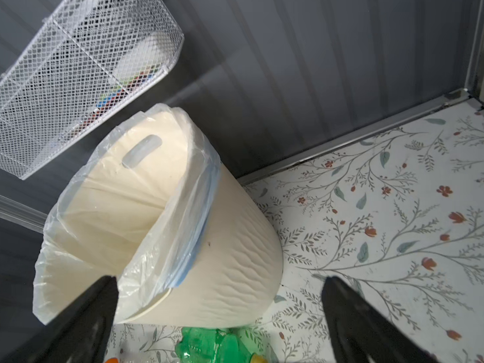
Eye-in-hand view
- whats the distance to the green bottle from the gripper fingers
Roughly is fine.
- About 35 cm.
